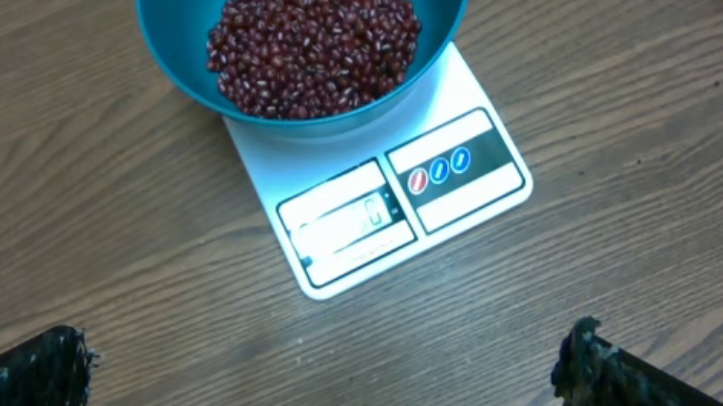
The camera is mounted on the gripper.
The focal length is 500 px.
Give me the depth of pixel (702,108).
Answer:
327 millimetres or so.
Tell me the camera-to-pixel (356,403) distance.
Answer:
I'd say 289 millimetres.
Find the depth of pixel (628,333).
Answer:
It's 296 millimetres away.
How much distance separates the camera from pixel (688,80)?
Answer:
332 millimetres or so.
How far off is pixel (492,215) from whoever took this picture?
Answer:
That's 299 millimetres.
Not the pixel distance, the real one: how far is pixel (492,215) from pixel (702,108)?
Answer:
Approximately 158 millimetres.
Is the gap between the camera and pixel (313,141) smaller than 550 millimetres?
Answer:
yes
